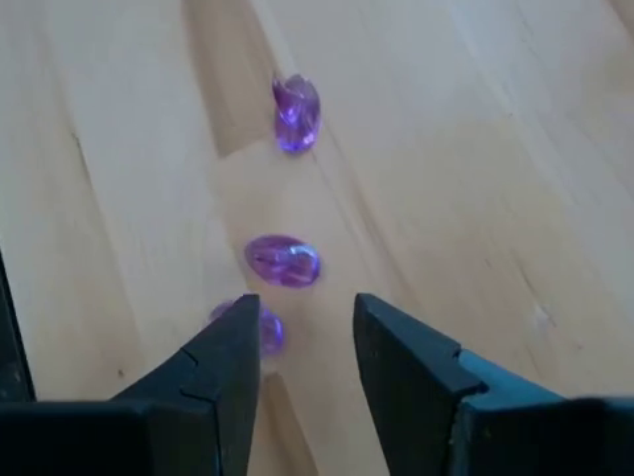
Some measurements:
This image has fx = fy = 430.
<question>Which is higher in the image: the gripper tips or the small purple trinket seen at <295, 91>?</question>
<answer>The small purple trinket seen at <295, 91>.</answer>
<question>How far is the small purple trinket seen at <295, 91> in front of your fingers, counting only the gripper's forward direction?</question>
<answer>0.050 m.</answer>
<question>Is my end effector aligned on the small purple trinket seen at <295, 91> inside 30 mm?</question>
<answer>Nope.</answer>
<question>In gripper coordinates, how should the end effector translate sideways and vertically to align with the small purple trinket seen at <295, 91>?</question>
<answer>0.003 m left and 0.051 m up.</answer>
